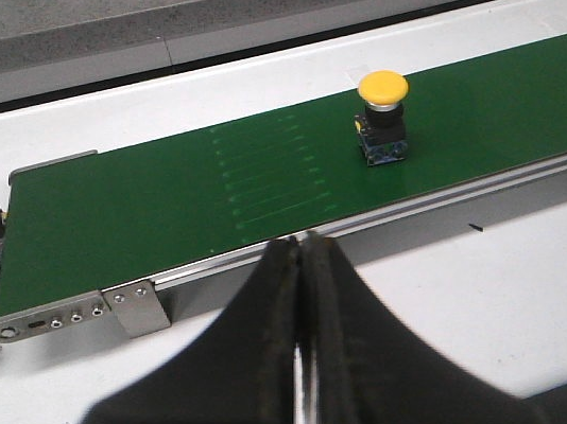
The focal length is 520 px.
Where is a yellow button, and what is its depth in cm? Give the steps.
Position in the image: (385, 86)
Edges: (358, 87), (408, 87)
Size in the image = 408 - 358 = 50 px
Actual size ≈ 3.8 cm
Distance = focal length × actual size / size in the image = 520 × 3.8 / 50 = 39.5 cm
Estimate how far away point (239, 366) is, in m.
0.069
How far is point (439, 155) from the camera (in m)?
0.441
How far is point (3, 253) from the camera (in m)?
0.407
